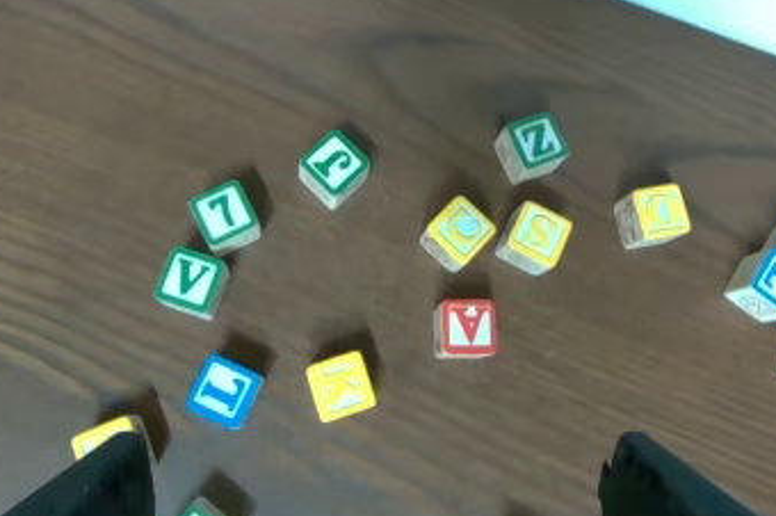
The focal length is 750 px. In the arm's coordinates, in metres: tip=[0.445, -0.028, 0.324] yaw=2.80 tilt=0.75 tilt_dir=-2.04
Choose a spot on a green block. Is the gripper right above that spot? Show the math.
Green block: pixel (192, 279)
Spot straight below the gripper: (302, 438)
Error right in the image ≈ -0.062 m
Error up in the image ≈ 0.081 m
Image right, in the arm's axes = (cos(yaw), sin(yaw)) = (cos(2.80), sin(2.80)) = (-0.942, 0.335)
Image up, in the arm's axes = (-sin(yaw), cos(yaw)) = (-0.335, -0.942)
Move = error right * image right + error up * image up = -0.062 * (-0.942, 0.335) + 0.081 * (-0.335, -0.942) = (0.031, -0.097) m
New position = tip + move = (0.445, -0.028) + (0.031, -0.097) = (0.476, -0.125) m
Distance to move = sqrt(0.031^2 + (-0.097)^2) = 0.102 m
Lined up (within 0.02 m)? 0.102 >= 0.02, so no
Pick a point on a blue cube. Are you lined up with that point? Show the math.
Blue cube: pixel (227, 384)
Spot straight below the gripper: (302, 438)
Error right in the image ≈ -0.040 m
Error up in the image ≈ 0.027 m
Image right, in the arm's axes = (cos(yaw), sin(yaw)) = (cos(2.80), sin(2.80)) = (-0.942, 0.335)
Image up, in the arm's axes = (-sin(yaw), cos(yaw)) = (-0.335, -0.942)
Move = error right * image right + error up * image up = -0.040 * (-0.942, 0.335) + 0.027 * (-0.335, -0.942) = (0.029, -0.039) m
New position = tip + move = (0.445, -0.028) + (0.029, -0.039) = (0.474, -0.067) m
Distance to move = sqrt(0.029^2 + (-0.039)^2) = 0.049 m
Lined up (within 0.02 m)? 0.049 >= 0.02, so no
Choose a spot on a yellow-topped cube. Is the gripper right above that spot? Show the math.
Yellow-topped cube: pixel (537, 234)
Spot straight below the gripper: (302, 438)
Error right in the image ≈ 0.128 m
Error up in the image ≈ 0.111 m
Image right, in the arm's axes = (cos(yaw), sin(yaw)) = (cos(2.80), sin(2.80)) = (-0.942, 0.335)
Image up, in the arm's axes = (-sin(yaw), cos(yaw)) = (-0.335, -0.942)
Move = error right * image right + error up * image up = 0.128 * (-0.942, 0.335) + 0.111 * (-0.335, -0.942) = (-0.158, -0.062) m
New position = tip + move = (0.445, -0.028) + (-0.158, -0.062) = (0.287, -0.090) m
Distance to move = sqrt((-0.158)^2 + (-0.062)^2) = 0.170 m
Lined up (within 0.02 m)? 0.170 >= 0.02, so no
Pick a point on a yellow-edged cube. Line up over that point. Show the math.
Yellow-edged cube: pixel (462, 227)
Spot straight below the gripper: (302, 438)
Error right in the image ≈ 0.085 m
Error up in the image ≈ 0.114 m
Image right, in the arm's axes = (cos(yaw), sin(yaw)) = (cos(2.80), sin(2.80)) = (-0.942, 0.335)
Image up, in the arm's axes = (-sin(yaw), cos(yaw)) = (-0.335, -0.942)
Move = error right * image right + error up * image up = 0.085 * (-0.942, 0.335) + 0.114 * (-0.335, -0.942) = (-0.118, -0.079) m
New position = tip + move = (0.445, -0.028) + (-0.118, -0.079) = (0.327, -0.107) m
Distance to move = sqrt((-0.118)^2 + (-0.079)^2) = 0.142 m
Lined up already (within 0.02 m)? 0.142 >= 0.02, so no
